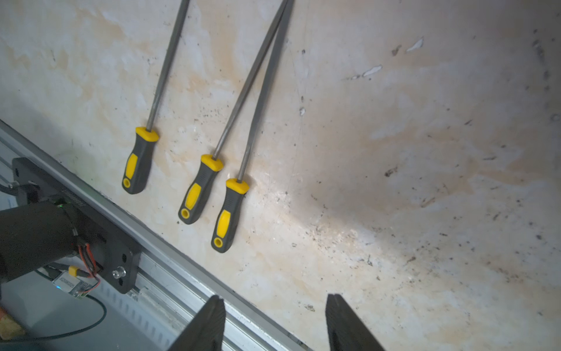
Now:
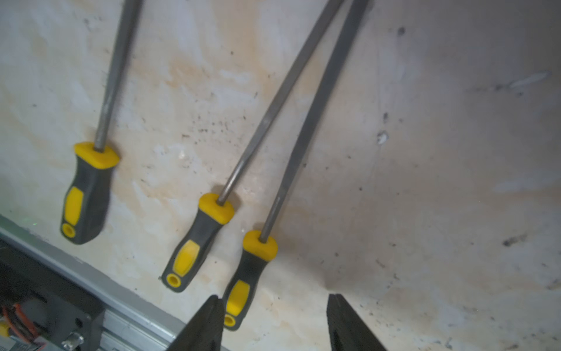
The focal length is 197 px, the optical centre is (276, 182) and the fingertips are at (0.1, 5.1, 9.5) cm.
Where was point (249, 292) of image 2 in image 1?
[231, 218]
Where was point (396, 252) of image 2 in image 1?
[322, 188]
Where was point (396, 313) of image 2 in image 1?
[330, 237]
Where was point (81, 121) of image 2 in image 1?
[139, 116]
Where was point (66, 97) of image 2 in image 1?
[133, 102]
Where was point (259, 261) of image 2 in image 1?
[237, 194]
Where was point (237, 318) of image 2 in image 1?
[224, 240]
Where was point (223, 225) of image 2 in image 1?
[216, 173]
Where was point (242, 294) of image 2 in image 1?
[226, 220]
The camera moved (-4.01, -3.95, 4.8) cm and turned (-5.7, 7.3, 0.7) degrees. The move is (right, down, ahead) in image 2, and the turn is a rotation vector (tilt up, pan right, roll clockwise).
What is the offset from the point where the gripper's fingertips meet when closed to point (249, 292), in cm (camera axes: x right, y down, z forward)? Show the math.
Same point in image 1: (231, 218)
Lens distortion: small
Corrected for the turn = (231, 218) rotated by (5.7, -7.3, -0.7) degrees = (205, 200)
Disparity in y = 200 - 292 = -92 px
Pixels from centre = 200 - 182 = 18 px
Depth = (focal length * move down - pixels from centre * move ahead) / disparity = (197 * (-3.95) - 18 * 4.8) / (-92) = (-778.15 - 86.4) / (-92) = -864.55 / (-92) = 9.4 cm
Right of the camera ≈ -1.3 cm
Down from the camera ≈ 4.9 cm
Offset = (right, down, depth) - fingertips = (-1.3, 4.9, 9.4) - (0.1, 5.1, 9.5) = (-1.4, -0.2, -0.1) cm
Is that point where the fingertips would close? yes
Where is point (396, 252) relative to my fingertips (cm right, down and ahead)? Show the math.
Same point in image 1: (322, 188)
Lens distortion: small
Corrected for the turn = (322, 188) rotated by (5.7, -7.3, -0.7) degrees = (296, 168)
Disparity in x = 296 - 396 = -100 px
Pixels from centre = 296 - 276 = 20 px
Depth = (focal length * move right - pixels from centre * move ahead) / disparity = (197 * (-4.01) - 20 * 4.8) / (-100) = (-789.97 - 96) / (-100) = -885.97 / (-100) = 8.9 cm
Right of the camera = (x - centre x) * depth / focal length = (396 - 276) * 8.9 / 197 = 5.4 cm
Down from the camera = (y - centre y) * depth / focal length = (252 - 182) * 8.9 / 197 = 3.2 cm
Offset = (right, down, depth) - fingertips = (5.4, 3.2, 8.9) - (0.1, 5.1, 9.5) = (5.3, -1.9, -0.6) cm
Is that point where the fingertips would close? no
